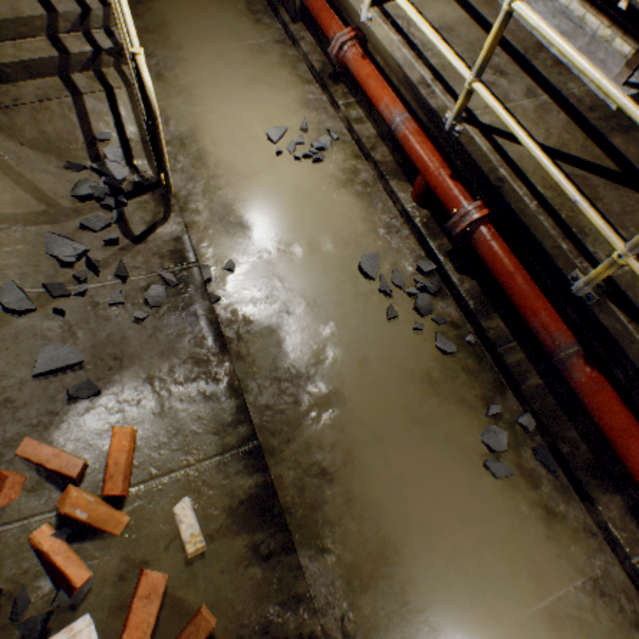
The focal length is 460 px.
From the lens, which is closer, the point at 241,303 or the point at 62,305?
the point at 62,305

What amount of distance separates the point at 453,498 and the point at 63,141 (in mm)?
3541

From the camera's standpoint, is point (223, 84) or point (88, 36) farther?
point (223, 84)

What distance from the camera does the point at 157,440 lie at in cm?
255

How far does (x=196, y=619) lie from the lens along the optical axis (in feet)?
7.15

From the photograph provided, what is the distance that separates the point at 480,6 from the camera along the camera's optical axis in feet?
11.3

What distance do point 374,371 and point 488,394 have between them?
0.76 meters

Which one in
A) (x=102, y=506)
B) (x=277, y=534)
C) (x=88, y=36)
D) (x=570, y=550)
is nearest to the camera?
(x=102, y=506)

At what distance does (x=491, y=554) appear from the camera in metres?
2.75

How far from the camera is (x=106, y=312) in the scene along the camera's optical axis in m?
2.78

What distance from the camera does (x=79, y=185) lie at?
308 cm

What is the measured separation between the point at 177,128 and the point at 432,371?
2873 mm

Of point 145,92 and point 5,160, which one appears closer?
point 145,92

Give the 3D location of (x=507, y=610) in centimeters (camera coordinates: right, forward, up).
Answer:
(95, 265, -148)

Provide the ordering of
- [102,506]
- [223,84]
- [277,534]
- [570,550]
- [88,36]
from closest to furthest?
1. [102,506]
2. [277,534]
3. [570,550]
4. [88,36]
5. [223,84]

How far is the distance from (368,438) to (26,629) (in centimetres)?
184

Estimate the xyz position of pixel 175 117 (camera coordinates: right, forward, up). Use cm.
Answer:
(-128, 382, 181)

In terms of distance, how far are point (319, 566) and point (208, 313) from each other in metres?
1.54

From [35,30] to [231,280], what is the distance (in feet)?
7.85

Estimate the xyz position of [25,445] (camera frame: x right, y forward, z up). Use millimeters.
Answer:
(-1430, 2210, -602)

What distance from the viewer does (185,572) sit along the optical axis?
2.33m

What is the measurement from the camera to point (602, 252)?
2495 mm

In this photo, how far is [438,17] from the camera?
329 cm
